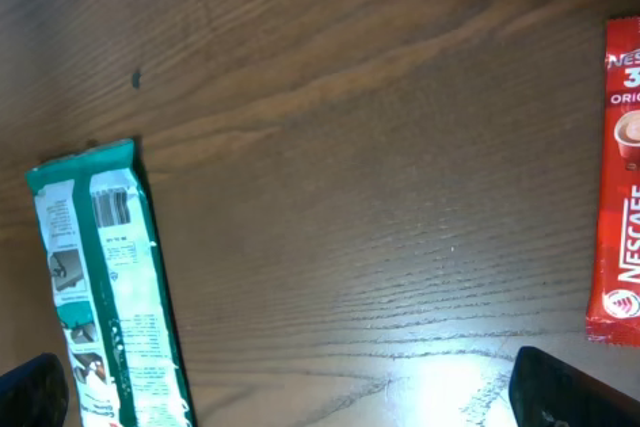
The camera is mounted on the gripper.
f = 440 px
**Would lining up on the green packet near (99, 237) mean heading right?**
no

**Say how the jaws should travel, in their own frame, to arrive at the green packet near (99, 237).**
left 6.2 inches, down 3.7 inches and forward 10.6 inches

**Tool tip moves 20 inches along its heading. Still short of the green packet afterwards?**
no

